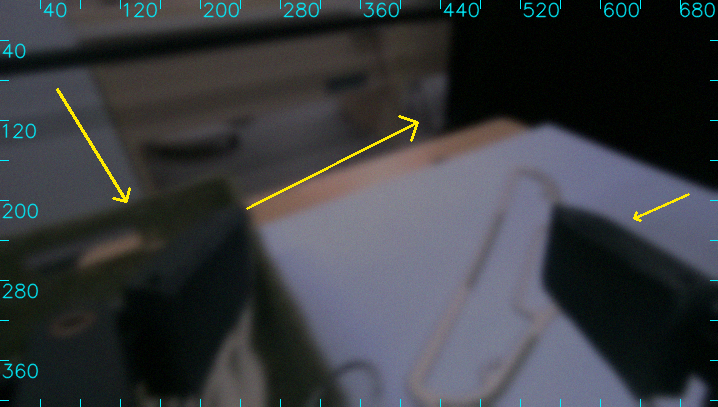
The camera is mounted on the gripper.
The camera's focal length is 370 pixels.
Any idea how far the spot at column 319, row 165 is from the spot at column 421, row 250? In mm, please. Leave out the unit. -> 1371
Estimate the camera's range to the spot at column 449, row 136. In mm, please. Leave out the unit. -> 716
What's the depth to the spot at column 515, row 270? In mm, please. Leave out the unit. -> 409
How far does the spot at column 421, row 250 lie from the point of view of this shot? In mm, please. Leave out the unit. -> 437
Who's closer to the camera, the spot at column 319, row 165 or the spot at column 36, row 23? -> spot at column 36, row 23
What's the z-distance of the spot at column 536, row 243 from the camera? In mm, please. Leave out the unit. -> 443
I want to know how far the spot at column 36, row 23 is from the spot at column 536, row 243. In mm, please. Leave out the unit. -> 1346
